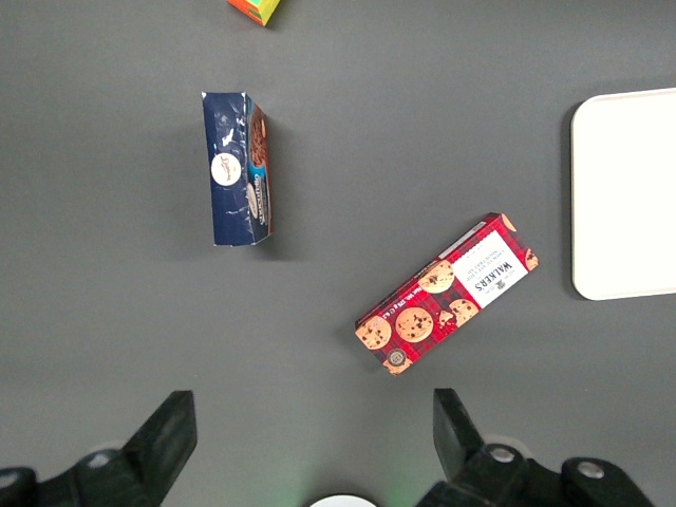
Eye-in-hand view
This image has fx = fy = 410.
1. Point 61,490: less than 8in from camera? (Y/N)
Y.
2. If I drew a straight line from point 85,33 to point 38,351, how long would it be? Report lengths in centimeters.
40.9cm.
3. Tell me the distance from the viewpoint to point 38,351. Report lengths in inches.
21.7in.
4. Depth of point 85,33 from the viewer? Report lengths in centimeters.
46.5cm.
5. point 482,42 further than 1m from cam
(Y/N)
N.
